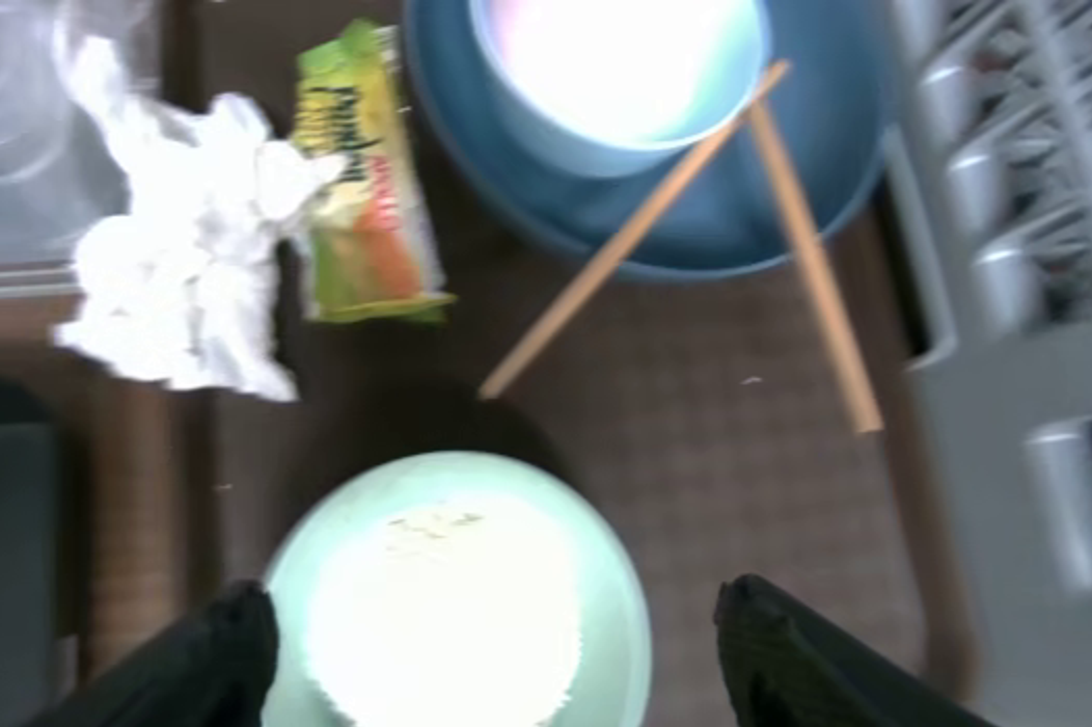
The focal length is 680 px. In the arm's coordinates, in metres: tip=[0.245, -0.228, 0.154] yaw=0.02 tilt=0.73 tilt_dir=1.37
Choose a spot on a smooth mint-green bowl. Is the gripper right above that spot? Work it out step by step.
Smooth mint-green bowl: at (414, 491)
Spot straight below the gripper: (404, 572)
Offset right in the picture: about 0.002 m
Offset up in the picture: about 0.028 m
Picture right, in the arm's axes = (cos(yaw), sin(yaw)) = (cos(0.02), sin(0.02)) = (1.000, 0.020)
Picture up, in the arm's axes = (-sin(yaw), cos(yaw)) = (-0.020, 1.000)
Move = offset right * picture right + offset up * picture up = 0.002 * (1.000, 0.020) + 0.028 * (-0.020, 1.000) = (0.001, 0.028) m
New position = tip + move = (0.245, -0.228) + (0.001, 0.028) = (0.246, -0.200) m
Length of the move = sqrt(0.001^2 + 0.028^2) = 0.028 m
Lined up (within 0.02 m)? 0.028 >= 0.02, so no
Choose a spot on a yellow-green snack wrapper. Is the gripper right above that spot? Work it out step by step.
Yellow-green snack wrapper: at (368, 241)
Spot straight below the gripper: (404, 572)
Offset right in the picture: about -0.019 m
Offset up in the picture: about 0.126 m
Picture right, in the arm's axes = (cos(yaw), sin(yaw)) = (cos(0.02), sin(0.02)) = (1.000, 0.020)
Picture up, in the arm's axes = (-sin(yaw), cos(yaw)) = (-0.020, 1.000)
Move = offset right * picture right + offset up * picture up = -0.019 * (1.000, 0.020) + 0.126 * (-0.020, 1.000) = (-0.022, 0.126) m
New position = tip + move = (0.245, -0.228) + (-0.022, 0.126) = (0.223, -0.102) m
Length of the move = sqrt((-0.022)^2 + 0.126^2) = 0.128 m
Lined up (within 0.02 m)? 0.128 >= 0.02, so no
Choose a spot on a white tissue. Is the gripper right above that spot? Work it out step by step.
White tissue: at (175, 260)
Spot straight below the gripper: (404, 572)
Offset right in the picture: about -0.085 m
Offset up in the picture: about 0.105 m
Picture right, in the arm's axes = (cos(yaw), sin(yaw)) = (cos(0.02), sin(0.02)) = (1.000, 0.020)
Picture up, in the arm's axes = (-sin(yaw), cos(yaw)) = (-0.020, 1.000)
Move = offset right * picture right + offset up * picture up = -0.085 * (1.000, 0.020) + 0.105 * (-0.020, 1.000) = (-0.087, 0.103) m
New position = tip + move = (0.245, -0.228) + (-0.087, 0.103) = (0.158, -0.125) m
Length of the move = sqrt((-0.087)^2 + 0.103^2) = 0.135 m
Lined up (within 0.02 m)? 0.135 >= 0.02, so no
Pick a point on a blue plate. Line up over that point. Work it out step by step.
Blue plate: at (715, 239)
Spot straight below the gripper: (404, 572)
Offset right in the picture: about 0.126 m
Offset up in the picture: about 0.138 m
Picture right, in the arm's axes = (cos(yaw), sin(yaw)) = (cos(0.02), sin(0.02)) = (1.000, 0.020)
Picture up, in the arm's axes = (-sin(yaw), cos(yaw)) = (-0.020, 1.000)
Move = offset right * picture right + offset up * picture up = 0.126 * (1.000, 0.020) + 0.138 * (-0.020, 1.000) = (0.123, 0.141) m
New position = tip + move = (0.245, -0.228) + (0.123, 0.141) = (0.368, -0.087) m
Length of the move = sqrt(0.123^2 + 0.141^2) = 0.187 m
Lined up before the move (within 0.02 m)? 0.187 >= 0.02, so no
